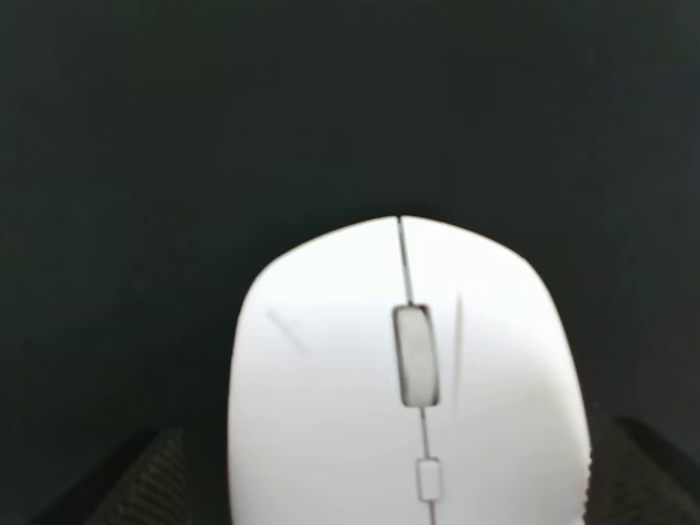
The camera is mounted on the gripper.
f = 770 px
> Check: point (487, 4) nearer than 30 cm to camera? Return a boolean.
True
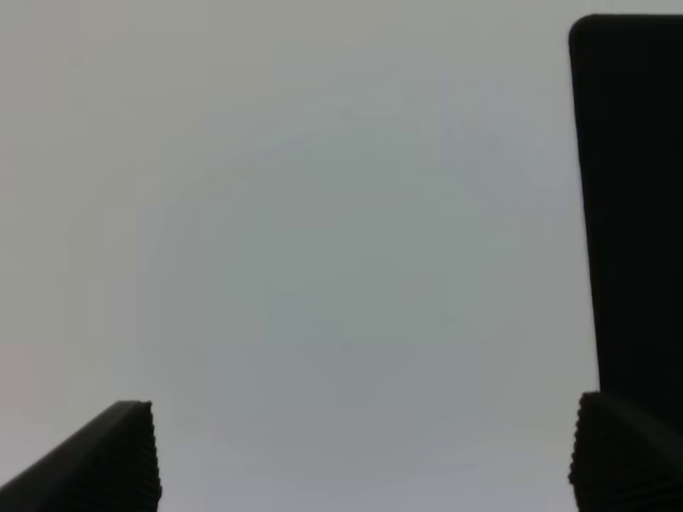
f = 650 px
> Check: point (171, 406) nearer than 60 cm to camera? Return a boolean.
True
